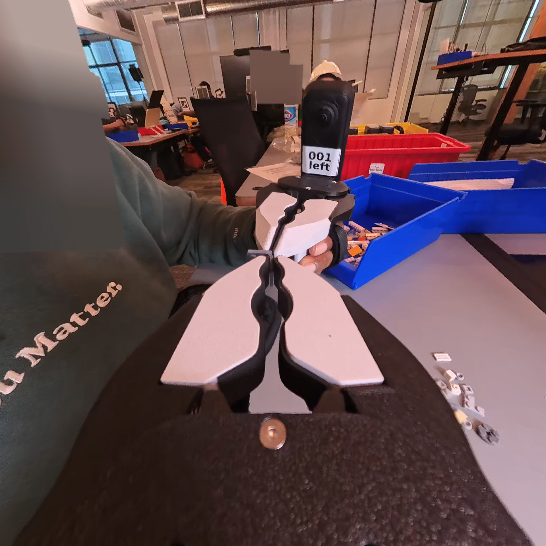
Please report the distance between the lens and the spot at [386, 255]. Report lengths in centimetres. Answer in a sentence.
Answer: As far as I can tell, the spot at [386, 255] is 37.4 centimeters from the camera.
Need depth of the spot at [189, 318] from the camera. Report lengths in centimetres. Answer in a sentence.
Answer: Measured from the camera, the spot at [189, 318] is 8.4 centimeters away.
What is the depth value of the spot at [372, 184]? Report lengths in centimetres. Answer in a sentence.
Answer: From the lens, the spot at [372, 184] is about 57.4 centimeters away.
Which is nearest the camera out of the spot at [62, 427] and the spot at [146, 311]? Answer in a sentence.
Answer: Comparing the spot at [62, 427] and the spot at [146, 311], the smaller distance from the camera belongs to the spot at [62, 427].
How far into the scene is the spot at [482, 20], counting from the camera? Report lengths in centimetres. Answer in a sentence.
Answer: The spot at [482, 20] appears at a camera distance of 432.4 centimeters.
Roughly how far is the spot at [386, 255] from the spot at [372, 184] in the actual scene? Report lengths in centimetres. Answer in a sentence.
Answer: As the crow flies, the spot at [386, 255] to the spot at [372, 184] is 28.5 centimeters.
